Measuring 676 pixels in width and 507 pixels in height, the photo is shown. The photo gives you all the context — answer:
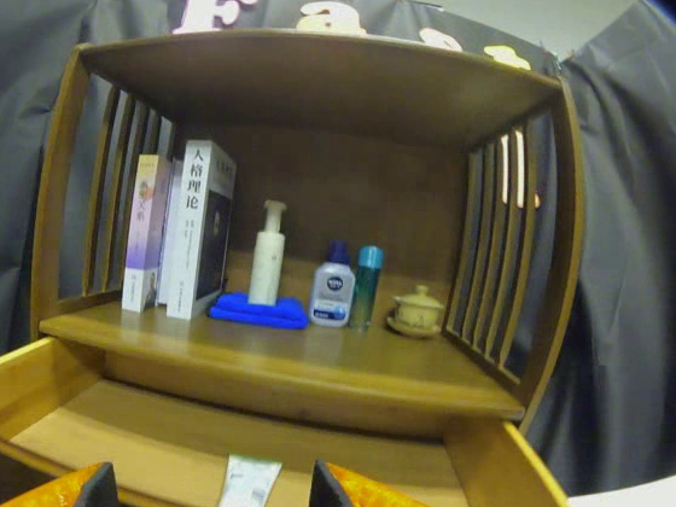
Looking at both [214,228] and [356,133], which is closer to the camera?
[214,228]

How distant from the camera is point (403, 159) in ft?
2.27

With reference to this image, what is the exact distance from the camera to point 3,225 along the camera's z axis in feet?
2.24

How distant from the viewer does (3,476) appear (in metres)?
0.14

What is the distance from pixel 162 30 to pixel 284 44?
986 millimetres

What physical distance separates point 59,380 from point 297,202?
49.3 cm

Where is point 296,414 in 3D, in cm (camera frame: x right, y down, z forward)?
(-4.3, 22.3, 44.2)

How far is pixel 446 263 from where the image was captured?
2.257 feet

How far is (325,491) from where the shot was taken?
115 millimetres

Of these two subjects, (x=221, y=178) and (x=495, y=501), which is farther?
(x=221, y=178)

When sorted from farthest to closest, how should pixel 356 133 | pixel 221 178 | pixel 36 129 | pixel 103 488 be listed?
pixel 36 129 > pixel 356 133 > pixel 221 178 > pixel 103 488

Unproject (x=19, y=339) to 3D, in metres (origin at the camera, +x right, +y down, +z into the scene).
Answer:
(-0.754, 0.218, 0.703)

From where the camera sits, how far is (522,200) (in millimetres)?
496

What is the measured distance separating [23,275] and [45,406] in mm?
617

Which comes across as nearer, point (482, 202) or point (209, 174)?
point (209, 174)

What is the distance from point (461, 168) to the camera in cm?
69.1

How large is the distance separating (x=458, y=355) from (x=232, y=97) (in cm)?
52.7

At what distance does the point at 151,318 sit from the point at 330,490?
1.336ft

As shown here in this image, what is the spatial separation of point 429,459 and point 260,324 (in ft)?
0.97

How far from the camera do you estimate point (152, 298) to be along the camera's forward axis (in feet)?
1.64

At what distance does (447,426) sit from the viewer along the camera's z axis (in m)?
0.45

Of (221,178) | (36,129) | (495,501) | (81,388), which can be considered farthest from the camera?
(36,129)

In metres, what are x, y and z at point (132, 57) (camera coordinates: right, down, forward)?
(-0.216, -0.285, 0.375)
